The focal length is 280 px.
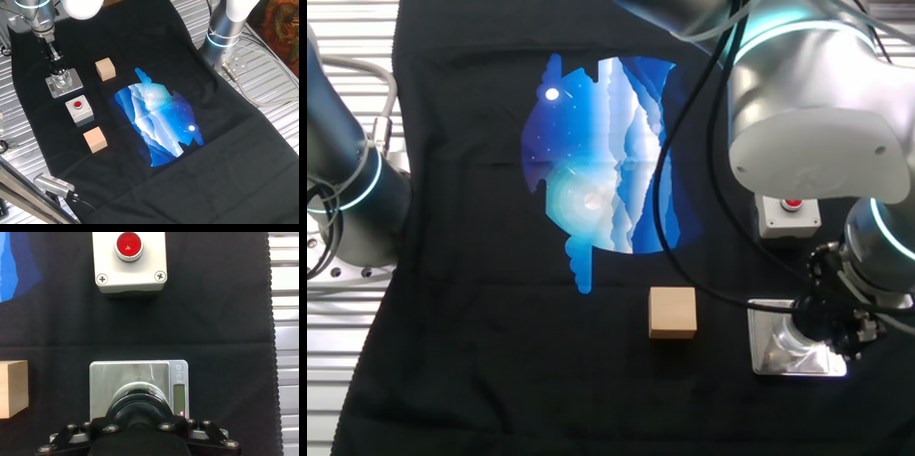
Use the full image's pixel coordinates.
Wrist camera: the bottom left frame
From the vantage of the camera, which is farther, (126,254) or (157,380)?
(157,380)

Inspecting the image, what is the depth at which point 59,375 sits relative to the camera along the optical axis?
14.45 inches

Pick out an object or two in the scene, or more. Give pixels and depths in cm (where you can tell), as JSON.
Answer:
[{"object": "metal plate", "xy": [106, 376], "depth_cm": 35.9}, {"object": "black round lid", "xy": [141, 405]}]

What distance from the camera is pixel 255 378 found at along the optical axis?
382 millimetres

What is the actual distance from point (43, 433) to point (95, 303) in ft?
0.60

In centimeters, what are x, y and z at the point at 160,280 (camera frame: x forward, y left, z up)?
(29.1, -1.2, 6.6)

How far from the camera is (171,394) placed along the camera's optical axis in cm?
36.7

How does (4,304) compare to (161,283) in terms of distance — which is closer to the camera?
(161,283)

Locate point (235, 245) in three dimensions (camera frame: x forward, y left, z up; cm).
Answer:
(38.0, -11.5, 13.1)

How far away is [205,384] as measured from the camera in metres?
0.38

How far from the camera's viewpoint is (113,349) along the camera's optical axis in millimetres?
371

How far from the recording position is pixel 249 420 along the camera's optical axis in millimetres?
381

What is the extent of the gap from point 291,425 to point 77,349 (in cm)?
30.4

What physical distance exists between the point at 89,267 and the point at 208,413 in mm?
250

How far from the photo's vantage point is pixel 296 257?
38.6 cm

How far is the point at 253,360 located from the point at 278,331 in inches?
2.07

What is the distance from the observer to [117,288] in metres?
0.30
